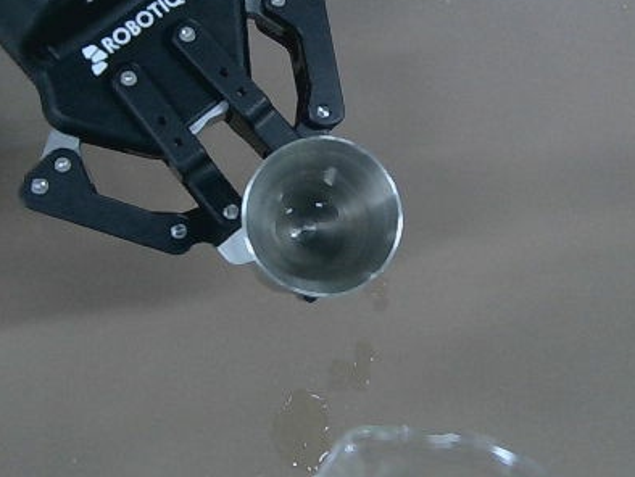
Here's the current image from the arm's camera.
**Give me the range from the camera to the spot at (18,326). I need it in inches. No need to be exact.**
Maybe 16 in.

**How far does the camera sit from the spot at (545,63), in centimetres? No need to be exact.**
Its depth is about 47 cm.

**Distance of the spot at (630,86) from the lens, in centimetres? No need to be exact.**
The depth is 47 cm.

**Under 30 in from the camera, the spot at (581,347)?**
yes

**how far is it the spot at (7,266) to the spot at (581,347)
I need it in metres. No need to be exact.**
Looks like 0.32 m.

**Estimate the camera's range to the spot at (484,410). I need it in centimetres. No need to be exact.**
About 39 cm.

